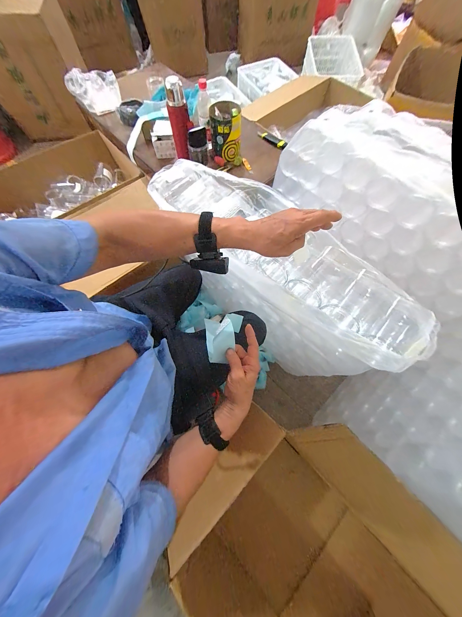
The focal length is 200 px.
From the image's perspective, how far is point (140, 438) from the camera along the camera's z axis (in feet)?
0.837

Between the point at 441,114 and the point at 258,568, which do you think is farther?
the point at 441,114

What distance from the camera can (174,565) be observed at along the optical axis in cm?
48.7

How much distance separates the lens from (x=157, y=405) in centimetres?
34.7

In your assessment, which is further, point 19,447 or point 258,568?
point 258,568

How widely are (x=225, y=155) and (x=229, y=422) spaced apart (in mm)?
1015

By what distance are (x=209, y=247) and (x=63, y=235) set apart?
193 millimetres

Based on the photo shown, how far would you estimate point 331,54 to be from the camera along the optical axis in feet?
5.270

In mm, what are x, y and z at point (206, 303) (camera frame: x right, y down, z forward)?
(-130, -26, 1067)

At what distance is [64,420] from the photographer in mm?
208

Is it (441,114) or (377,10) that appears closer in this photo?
(441,114)

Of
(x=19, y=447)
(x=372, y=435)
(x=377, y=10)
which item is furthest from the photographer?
(x=377, y=10)

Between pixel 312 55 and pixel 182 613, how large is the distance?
3.289m

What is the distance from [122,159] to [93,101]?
10.36 inches

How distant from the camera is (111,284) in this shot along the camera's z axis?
789 millimetres

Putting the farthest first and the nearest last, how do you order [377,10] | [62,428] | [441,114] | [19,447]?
[377,10] > [441,114] > [62,428] > [19,447]

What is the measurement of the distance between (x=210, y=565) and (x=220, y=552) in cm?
6.4

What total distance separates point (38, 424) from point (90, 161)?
157.9 centimetres

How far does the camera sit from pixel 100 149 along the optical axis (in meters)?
1.137

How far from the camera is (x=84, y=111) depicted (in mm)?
1066

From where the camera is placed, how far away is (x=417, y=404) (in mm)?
557

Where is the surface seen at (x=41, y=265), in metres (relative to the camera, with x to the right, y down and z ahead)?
(-0.221, -0.050, 0.231)

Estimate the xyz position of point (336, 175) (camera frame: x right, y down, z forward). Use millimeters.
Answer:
(314, -395, 591)
